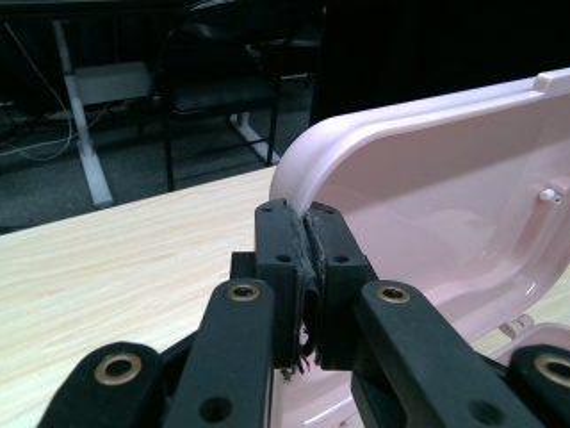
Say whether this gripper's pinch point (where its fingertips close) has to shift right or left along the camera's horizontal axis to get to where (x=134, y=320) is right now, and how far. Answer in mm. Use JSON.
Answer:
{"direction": "left", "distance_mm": 151}

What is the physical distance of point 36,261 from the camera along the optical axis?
0.413 m

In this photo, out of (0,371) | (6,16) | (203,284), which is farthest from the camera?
(6,16)

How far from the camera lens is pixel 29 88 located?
167.2 centimetres

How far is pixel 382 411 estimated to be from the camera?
69 millimetres

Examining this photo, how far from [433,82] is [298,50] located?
1.410 m

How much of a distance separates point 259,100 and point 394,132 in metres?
1.305

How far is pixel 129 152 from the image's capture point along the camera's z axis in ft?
5.650

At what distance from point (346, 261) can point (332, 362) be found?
23mm

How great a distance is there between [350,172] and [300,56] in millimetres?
2473

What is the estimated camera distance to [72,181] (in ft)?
4.972

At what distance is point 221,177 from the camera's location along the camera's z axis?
1.659 metres

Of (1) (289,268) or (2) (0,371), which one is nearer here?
(1) (289,268)

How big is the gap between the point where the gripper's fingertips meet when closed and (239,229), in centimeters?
38.3

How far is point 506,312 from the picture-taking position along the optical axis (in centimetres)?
26.1

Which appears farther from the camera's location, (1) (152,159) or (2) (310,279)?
(1) (152,159)

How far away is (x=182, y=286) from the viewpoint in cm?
41.0

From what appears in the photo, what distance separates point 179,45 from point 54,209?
0.777 meters

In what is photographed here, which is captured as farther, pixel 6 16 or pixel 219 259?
pixel 6 16

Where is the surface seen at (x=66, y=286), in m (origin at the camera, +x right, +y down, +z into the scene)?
(-0.230, 0.076, 0.392)

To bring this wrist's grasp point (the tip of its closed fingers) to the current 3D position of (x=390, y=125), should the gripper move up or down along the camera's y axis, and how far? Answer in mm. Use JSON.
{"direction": "up", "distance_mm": 34}

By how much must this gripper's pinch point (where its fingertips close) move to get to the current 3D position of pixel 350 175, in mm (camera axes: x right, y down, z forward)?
(22, -22, 33)

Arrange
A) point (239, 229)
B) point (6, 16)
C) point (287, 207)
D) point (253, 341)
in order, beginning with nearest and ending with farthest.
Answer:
point (253, 341), point (287, 207), point (239, 229), point (6, 16)

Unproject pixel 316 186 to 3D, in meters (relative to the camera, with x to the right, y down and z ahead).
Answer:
(0.009, -0.008, 0.108)

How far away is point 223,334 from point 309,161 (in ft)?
0.218

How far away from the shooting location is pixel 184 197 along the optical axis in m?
0.529

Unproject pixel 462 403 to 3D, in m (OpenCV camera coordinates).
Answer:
(0.022, 0.024, 0.050)
